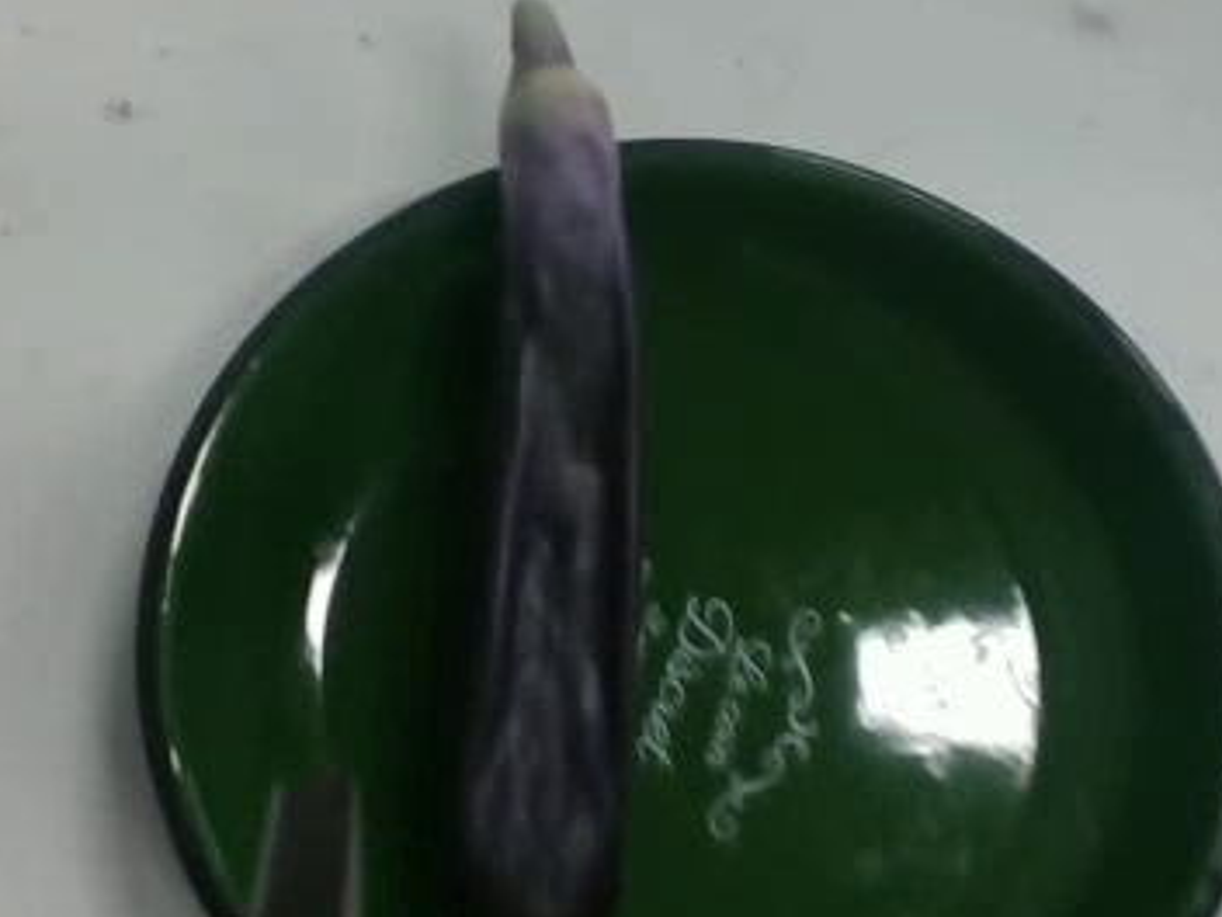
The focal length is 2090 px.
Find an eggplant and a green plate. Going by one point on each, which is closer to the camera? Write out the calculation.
Eggplant: at (557, 529), depth ≈ 41.0 cm
Green plate: at (1025, 425), depth ≈ 45.4 cm
Compare the depths: 41.0 < 45.4
Answer: eggplant
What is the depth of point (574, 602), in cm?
40.5
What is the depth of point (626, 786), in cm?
40.1
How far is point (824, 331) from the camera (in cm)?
46.6
